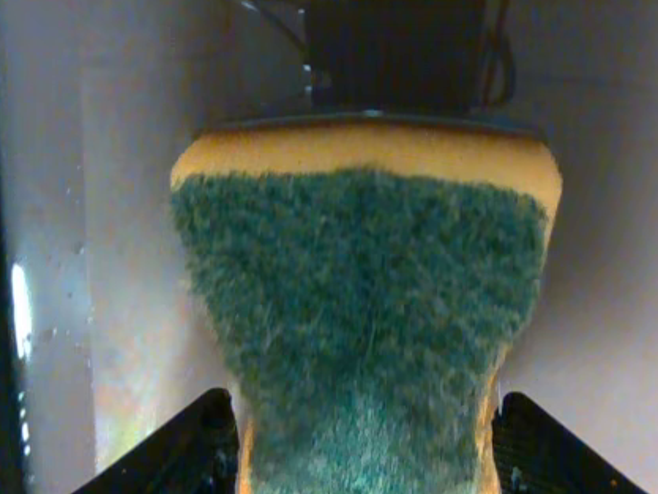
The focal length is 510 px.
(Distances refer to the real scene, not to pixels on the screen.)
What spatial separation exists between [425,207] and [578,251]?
4.4 centimetres

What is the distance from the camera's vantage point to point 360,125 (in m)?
0.073

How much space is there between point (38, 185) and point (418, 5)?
0.075m

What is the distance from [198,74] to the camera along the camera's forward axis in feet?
0.287

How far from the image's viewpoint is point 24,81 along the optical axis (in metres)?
0.091

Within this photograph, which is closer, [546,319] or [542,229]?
[542,229]

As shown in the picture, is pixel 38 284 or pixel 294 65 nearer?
pixel 294 65

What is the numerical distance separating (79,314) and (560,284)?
0.095 metres

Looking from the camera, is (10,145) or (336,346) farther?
(10,145)

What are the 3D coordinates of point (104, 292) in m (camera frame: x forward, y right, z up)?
(0.105, -0.044, -0.009)

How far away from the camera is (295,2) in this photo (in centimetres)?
8.2

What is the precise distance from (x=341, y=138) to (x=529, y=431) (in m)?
0.052

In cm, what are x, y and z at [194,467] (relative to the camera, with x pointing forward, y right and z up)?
(7.8, -2.0, -3.3)

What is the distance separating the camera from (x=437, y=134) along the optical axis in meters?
0.071

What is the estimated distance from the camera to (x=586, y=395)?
0.339 ft

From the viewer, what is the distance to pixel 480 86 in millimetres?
83

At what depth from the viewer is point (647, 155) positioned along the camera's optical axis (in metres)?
0.084

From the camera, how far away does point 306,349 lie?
7.2 cm

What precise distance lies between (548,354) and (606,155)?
41 millimetres

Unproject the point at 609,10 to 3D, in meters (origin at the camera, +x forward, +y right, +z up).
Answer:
(0.077, 0.045, 0.038)
